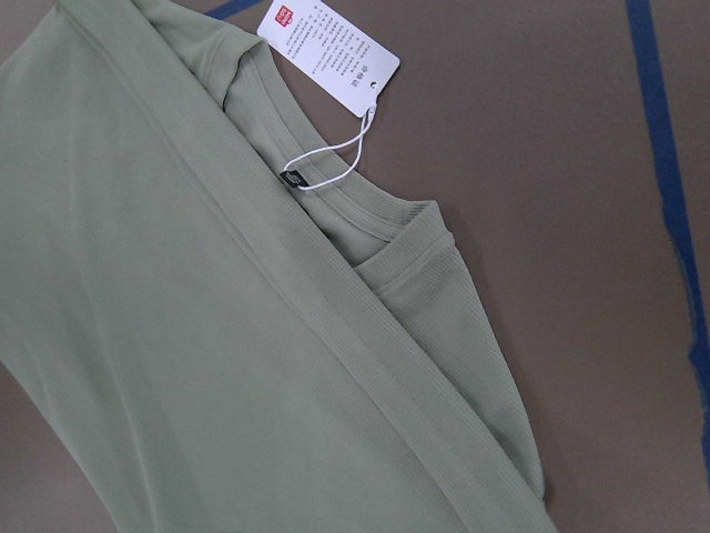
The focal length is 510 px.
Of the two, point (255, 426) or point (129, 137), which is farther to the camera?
point (129, 137)

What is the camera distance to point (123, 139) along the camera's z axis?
386mm

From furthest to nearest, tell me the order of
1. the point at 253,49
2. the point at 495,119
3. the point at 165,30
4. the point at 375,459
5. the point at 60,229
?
the point at 60,229
the point at 165,30
the point at 253,49
the point at 375,459
the point at 495,119

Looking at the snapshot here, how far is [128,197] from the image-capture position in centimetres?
38.7

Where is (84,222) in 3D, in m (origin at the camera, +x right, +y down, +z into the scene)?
(-0.216, -0.034, 0.407)

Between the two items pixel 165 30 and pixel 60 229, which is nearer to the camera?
pixel 165 30

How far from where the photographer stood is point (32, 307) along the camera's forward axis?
1.419ft

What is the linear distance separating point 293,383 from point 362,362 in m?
0.05

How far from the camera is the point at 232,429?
0.36 meters

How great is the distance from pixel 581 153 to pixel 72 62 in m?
0.39

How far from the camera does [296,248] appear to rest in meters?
0.33

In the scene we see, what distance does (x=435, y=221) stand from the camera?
11.51 inches

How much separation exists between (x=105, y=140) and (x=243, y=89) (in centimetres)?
13.0

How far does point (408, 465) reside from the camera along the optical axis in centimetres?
30.4

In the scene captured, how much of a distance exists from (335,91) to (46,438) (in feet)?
1.26

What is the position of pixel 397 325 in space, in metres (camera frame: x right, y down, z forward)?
(0.024, 0.036, 0.304)

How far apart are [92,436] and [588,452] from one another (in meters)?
0.37

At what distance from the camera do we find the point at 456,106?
28.4 centimetres

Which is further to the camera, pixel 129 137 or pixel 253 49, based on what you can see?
pixel 129 137

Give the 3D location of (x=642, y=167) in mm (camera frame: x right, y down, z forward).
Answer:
(139, -47, 248)

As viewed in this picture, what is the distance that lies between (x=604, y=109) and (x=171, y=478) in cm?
37.5

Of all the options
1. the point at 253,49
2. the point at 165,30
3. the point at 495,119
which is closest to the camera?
the point at 495,119

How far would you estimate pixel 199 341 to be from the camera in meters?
0.37
